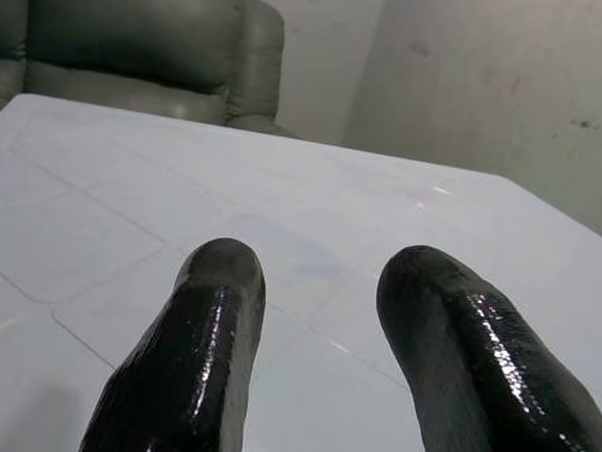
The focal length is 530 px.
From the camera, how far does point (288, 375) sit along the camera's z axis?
27.8cm

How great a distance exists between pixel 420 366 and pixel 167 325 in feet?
0.14

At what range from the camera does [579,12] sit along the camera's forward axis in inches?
41.35

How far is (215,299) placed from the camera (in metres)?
0.07

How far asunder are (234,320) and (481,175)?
2.836 feet

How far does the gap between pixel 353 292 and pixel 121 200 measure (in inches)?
8.08

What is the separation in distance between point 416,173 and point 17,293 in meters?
0.60

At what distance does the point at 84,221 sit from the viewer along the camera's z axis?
37.7 centimetres

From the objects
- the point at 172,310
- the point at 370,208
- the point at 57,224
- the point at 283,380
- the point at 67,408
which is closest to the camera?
the point at 172,310

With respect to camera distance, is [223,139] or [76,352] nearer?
[76,352]

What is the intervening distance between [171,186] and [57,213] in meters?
0.13

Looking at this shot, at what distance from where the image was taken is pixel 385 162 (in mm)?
791

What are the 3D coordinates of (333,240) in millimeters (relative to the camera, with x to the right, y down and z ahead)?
(29, 13, 466)

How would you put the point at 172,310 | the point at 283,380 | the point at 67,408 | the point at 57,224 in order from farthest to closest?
the point at 57,224
the point at 283,380
the point at 67,408
the point at 172,310

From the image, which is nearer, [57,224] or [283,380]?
[283,380]

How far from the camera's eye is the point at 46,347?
0.813 feet

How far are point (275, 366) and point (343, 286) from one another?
0.393 ft

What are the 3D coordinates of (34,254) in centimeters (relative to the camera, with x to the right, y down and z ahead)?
(-16.5, 1.8, 31.8)

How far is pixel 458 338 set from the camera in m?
0.07

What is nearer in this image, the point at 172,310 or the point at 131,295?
the point at 172,310

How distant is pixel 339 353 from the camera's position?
308mm

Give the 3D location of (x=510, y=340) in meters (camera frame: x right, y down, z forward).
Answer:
(0.027, 0.015, 0.068)

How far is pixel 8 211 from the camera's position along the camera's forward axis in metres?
0.36
